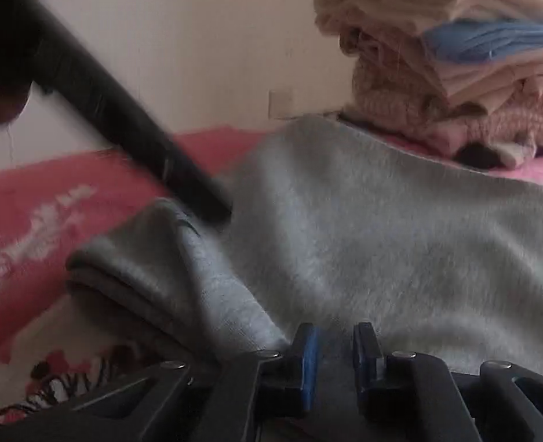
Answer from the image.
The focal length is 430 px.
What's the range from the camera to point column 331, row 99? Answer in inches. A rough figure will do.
I'd say 56 inches.

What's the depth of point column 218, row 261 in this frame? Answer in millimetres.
Somewhere near 183 millimetres.

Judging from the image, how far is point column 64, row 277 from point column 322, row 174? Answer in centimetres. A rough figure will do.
Estimated: 16 centimetres.

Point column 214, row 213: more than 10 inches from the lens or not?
no

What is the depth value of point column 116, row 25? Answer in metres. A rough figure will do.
Roughly 0.98 metres from the viewpoint.

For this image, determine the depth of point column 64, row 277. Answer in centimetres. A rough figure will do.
That's 22 centimetres.

